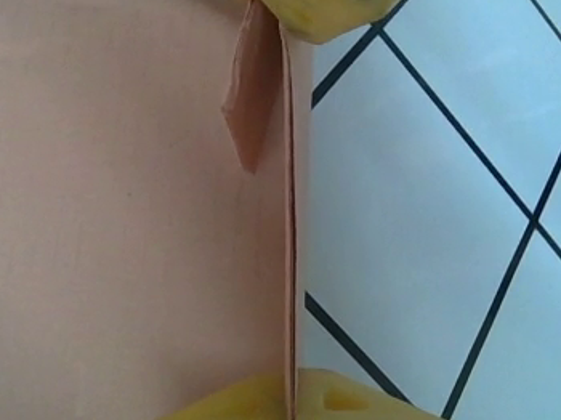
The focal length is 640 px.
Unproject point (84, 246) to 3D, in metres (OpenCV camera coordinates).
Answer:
(-0.044, 0.008, 0.142)

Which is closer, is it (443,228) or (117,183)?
(117,183)

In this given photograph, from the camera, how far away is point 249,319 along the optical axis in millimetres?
137

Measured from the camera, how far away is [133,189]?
5.73 inches

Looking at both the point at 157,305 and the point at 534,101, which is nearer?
the point at 157,305

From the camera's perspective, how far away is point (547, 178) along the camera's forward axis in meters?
0.266

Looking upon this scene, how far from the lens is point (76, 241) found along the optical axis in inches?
5.58

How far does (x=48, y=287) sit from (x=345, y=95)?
118 mm

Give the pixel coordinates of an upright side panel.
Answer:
(297, 215)

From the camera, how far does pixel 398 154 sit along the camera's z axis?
221 millimetres

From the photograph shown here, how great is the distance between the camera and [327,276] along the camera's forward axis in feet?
0.631

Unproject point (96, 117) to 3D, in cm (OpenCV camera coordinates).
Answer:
(-4.4, -2.2, 14.9)

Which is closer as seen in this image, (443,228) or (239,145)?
(239,145)

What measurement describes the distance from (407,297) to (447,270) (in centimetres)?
2.2

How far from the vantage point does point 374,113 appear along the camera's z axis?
21.9cm

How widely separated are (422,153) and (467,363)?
7.4cm

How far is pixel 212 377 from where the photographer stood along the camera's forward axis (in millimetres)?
136
